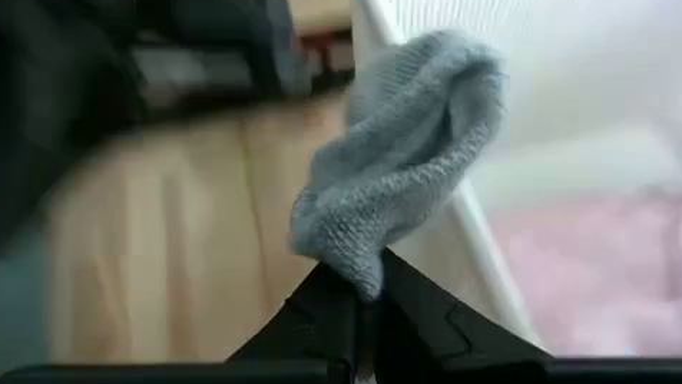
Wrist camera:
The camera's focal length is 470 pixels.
Depth-wise, the spot at pixel x=75, y=125 or the spot at pixel x=242, y=367: which comes first? Tell me briefly. -> The spot at pixel x=242, y=367, it seems.
What is the Euclidean distance between the spot at pixel x=242, y=367 and the spot at pixel x=214, y=261? Round it. Tell me briefly. -> approx 33 cm
how far away is the spot at pixel x=327, y=248 from the spot at pixel x=603, y=10
Round it. Tell me briefly. -> I'd say 28 cm.
Tell me how far into the scene the spot at pixel x=214, y=261 sits, measured from the camera. Round it. Tell me briefly. -> It's about 35 cm away.
Seen from the camera, which is farther off, the spot at pixel x=603, y=10 or the spot at pixel x=327, y=248? Tell me briefly. -> The spot at pixel x=603, y=10 is deeper.
Estimate depth: the spot at pixel x=550, y=79. Round it. Tell me briefly. -> About 32 cm.
